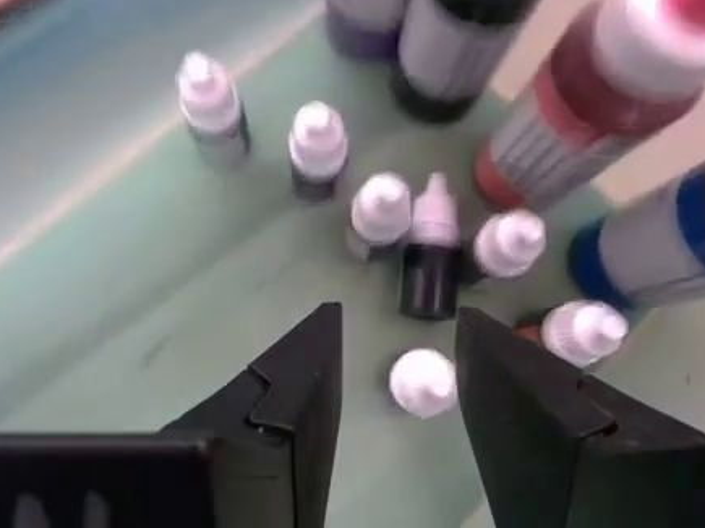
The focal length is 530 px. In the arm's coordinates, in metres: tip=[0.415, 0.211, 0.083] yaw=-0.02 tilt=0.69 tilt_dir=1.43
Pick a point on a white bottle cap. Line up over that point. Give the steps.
White bottle cap: pixel (585, 327)
Where the gripper would land: (371, 367)
Offset right in the image ≈ 0.054 m
Offset up in the image ≈ 0.007 m
Image right, in the arm's axes = (cos(yaw), sin(yaw)) = (cos(-0.02), sin(-0.02)) = (1.000, -0.020)
Image up, in the arm's axes = (-sin(yaw), cos(yaw)) = (0.020, 1.000)
Move = offset right * image right + offset up * image up = 0.054 * (1.000, -0.020) + 0.007 * (0.020, 1.000) = (0.054, 0.006) m
Target = tip + move = (0.415, 0.211) + (0.054, 0.006) = (0.469, 0.217) m
Length of the move = sqrt(0.054^2 + 0.006^2) = 0.054 m
Lined up before the move (within 0.02 m)? 0.054 >= 0.02, so no
